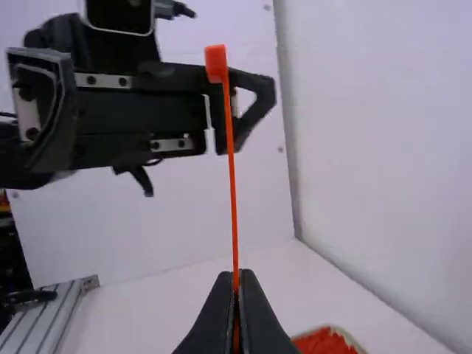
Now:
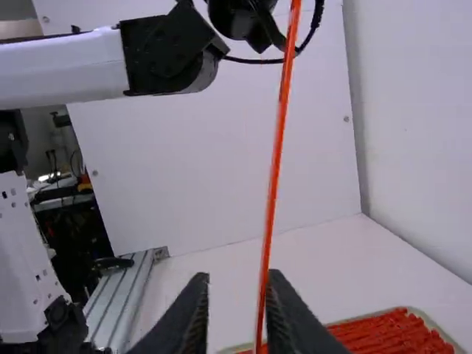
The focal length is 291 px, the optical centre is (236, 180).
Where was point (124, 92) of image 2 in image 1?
moved
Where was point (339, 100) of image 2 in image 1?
[274, 132]
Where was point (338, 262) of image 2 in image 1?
[272, 286]
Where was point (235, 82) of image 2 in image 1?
hidden
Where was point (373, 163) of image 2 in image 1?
[304, 191]
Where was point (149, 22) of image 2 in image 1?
moved
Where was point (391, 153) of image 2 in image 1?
[319, 182]
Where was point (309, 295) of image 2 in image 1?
hidden
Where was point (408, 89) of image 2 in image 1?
[331, 126]
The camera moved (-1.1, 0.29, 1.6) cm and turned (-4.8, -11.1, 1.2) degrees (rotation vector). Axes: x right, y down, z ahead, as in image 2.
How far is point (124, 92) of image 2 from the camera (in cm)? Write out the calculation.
Match in image 1: it moved, so can't triangulate
Estimated depth ≈ 23.6 cm
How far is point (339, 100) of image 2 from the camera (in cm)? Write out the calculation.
Match in image 1: (274, 132)
Lens distortion: small
Without the rotation = (274, 132) rotated by (4.8, 11.1, -1.2) degrees = (334, 102)
Disparity in x = 334 - 339 = -5 px, too small to triangulate
Estimated depth ≈ 82.9 cm
